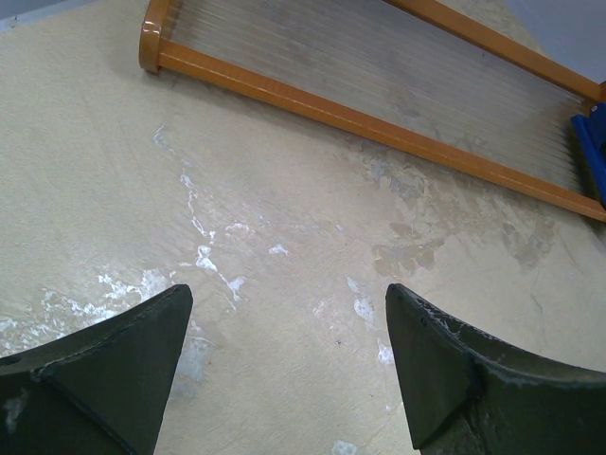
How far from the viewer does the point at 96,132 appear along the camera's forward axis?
0.228 meters

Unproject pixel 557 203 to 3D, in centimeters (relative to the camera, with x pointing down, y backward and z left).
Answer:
(-2.6, -34.9, -23.9)

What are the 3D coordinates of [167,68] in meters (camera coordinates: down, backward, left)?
(-0.115, -0.259, 0.100)

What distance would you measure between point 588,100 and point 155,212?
50.8cm

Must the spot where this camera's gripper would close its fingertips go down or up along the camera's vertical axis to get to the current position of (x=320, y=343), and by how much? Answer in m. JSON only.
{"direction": "down", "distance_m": 0.049}

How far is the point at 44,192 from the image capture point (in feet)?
0.679

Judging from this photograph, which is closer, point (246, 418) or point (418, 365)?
point (418, 365)

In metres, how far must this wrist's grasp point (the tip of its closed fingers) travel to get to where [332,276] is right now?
0.113

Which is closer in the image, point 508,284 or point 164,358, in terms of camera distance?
point 164,358

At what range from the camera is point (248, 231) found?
0.245 meters

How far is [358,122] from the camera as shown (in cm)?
27.8

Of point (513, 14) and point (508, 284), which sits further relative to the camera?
point (513, 14)

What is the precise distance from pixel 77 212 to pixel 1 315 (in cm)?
6.3

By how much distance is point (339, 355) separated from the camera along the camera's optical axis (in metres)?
0.242

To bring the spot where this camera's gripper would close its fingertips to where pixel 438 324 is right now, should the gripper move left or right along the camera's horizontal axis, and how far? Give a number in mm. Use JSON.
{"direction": "right", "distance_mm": 43}

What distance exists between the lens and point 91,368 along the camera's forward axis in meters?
0.077

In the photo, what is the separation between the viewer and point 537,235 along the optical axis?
0.352 m

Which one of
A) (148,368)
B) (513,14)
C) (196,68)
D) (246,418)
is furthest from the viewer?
(513,14)

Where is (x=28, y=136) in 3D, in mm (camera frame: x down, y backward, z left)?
(-55, -213, 163)

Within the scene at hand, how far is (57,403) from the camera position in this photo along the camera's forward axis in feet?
0.219

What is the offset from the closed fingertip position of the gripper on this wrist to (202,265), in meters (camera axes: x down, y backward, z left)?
(-0.003, -0.079, 0.057)

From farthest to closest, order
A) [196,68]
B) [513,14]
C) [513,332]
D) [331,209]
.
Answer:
[513,14], [513,332], [331,209], [196,68]

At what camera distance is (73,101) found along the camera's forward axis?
0.228m

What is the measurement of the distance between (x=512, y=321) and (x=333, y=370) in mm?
171

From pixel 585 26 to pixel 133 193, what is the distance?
63.4cm

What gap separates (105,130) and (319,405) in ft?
0.716

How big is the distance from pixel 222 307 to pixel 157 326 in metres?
0.114
